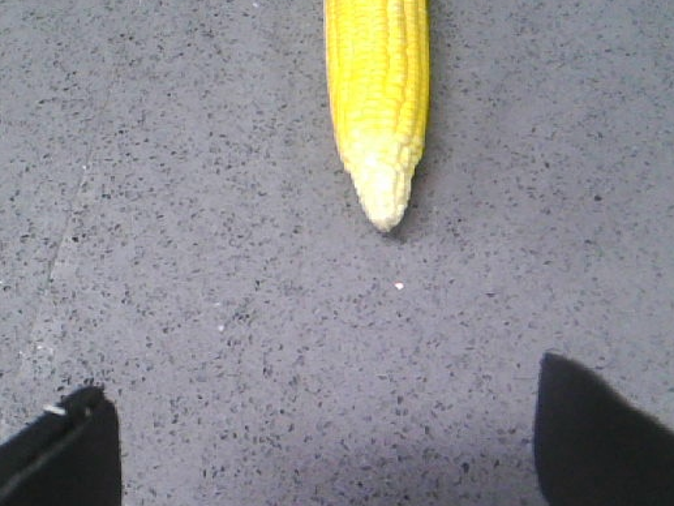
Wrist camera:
What is the distance between the camera and the corn at (x=378, y=60)? Answer in inches. 11
I'm trying to figure out if point (x=506, y=389) or point (x=535, y=8) is closer to the camera. Which? point (x=506, y=389)
Estimate the distance between the camera and point (x=248, y=444). Answer in inches. 9
